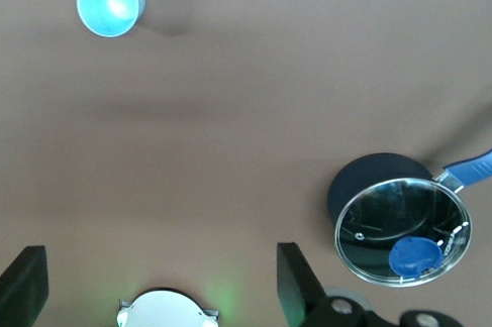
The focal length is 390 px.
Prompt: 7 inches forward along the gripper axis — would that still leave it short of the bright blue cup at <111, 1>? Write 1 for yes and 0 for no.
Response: 1

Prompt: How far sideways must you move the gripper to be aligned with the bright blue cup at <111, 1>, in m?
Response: 0.094 metres left

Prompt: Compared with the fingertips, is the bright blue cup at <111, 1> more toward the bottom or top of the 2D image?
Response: top

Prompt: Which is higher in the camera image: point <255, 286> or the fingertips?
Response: the fingertips

